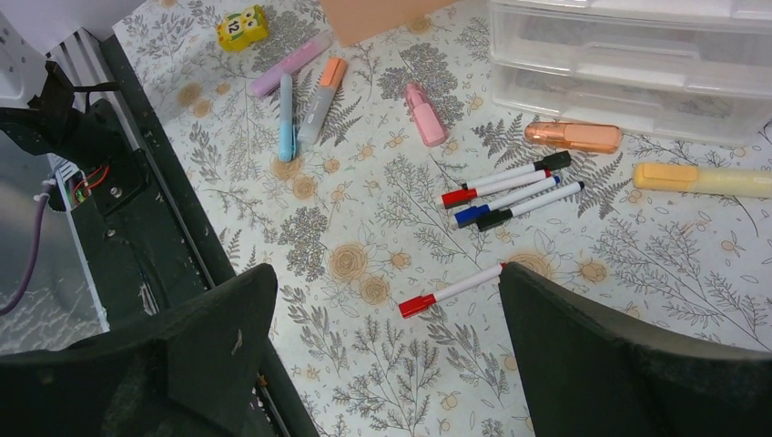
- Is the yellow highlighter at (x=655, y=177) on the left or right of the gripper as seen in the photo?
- Right
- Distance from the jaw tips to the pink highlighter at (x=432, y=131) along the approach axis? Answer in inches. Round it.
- Roughly 10 inches
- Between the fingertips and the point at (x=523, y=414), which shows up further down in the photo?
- The point at (x=523, y=414)
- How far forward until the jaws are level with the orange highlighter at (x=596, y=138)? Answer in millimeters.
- Roughly 216 millimeters
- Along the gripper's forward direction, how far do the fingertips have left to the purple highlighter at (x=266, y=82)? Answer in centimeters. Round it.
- Roughly 37 centimeters
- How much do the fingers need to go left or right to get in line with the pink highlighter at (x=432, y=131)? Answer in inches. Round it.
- 2 inches right
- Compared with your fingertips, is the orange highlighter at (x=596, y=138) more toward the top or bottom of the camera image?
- Top
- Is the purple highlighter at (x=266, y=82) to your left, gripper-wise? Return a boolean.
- True
